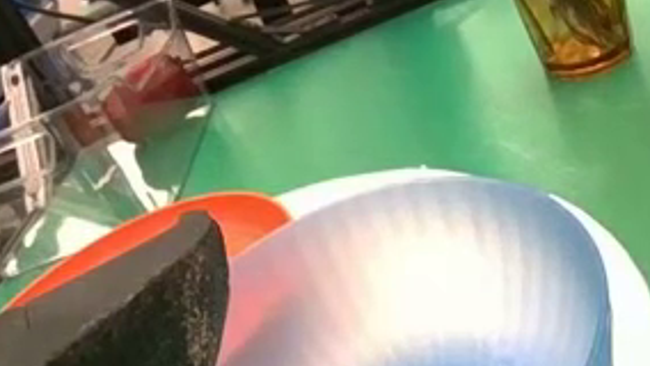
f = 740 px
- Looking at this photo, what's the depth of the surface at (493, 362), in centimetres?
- Estimated at 28.5 cm.
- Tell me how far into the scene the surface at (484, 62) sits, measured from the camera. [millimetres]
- Its depth is about 573 mm.
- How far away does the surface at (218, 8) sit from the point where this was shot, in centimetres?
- Its depth is about 132.4 cm.
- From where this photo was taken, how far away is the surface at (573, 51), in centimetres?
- 47.4 cm.
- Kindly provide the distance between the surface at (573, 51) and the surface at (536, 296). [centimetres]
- Around 25.3 cm.
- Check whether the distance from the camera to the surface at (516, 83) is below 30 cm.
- No
